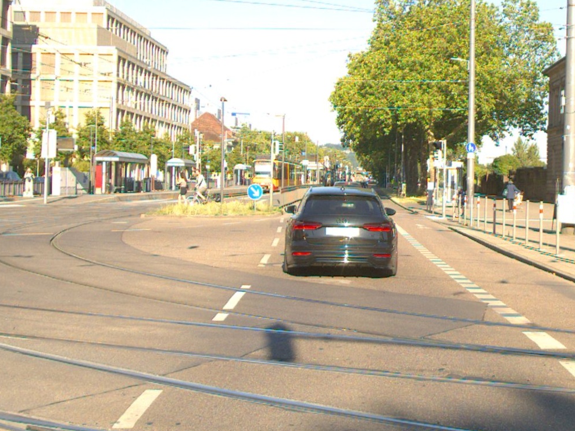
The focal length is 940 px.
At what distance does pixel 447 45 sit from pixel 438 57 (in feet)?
5.50

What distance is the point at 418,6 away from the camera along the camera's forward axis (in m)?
76.4

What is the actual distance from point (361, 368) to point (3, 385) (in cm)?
270

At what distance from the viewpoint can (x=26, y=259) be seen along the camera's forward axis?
17907 mm

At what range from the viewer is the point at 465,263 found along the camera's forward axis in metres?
18.8

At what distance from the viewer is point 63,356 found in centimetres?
820

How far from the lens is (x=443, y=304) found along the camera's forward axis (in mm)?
11663

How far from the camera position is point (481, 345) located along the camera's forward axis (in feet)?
28.6

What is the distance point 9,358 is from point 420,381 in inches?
135

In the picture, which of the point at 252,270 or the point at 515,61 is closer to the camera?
the point at 252,270

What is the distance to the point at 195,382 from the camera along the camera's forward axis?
733 cm

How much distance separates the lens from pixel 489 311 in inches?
433

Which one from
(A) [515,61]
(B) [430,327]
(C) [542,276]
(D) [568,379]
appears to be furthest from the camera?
(A) [515,61]

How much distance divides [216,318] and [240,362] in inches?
96.0

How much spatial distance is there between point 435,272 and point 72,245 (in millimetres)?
8972

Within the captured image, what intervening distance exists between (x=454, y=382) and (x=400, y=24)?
235 feet

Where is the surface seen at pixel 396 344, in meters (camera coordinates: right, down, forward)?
(1.00, 1.14, 8.67)

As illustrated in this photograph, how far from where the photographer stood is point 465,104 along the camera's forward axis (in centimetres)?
7017

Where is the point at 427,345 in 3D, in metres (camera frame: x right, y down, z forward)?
(1.30, 1.16, 8.70)

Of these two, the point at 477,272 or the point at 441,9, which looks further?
the point at 441,9

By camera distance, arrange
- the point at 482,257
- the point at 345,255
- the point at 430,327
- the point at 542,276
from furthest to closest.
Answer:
the point at 482,257, the point at 542,276, the point at 345,255, the point at 430,327

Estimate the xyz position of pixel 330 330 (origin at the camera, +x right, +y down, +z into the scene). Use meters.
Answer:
(0.44, 1.10, 9.56)

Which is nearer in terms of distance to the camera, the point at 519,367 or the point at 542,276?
the point at 519,367
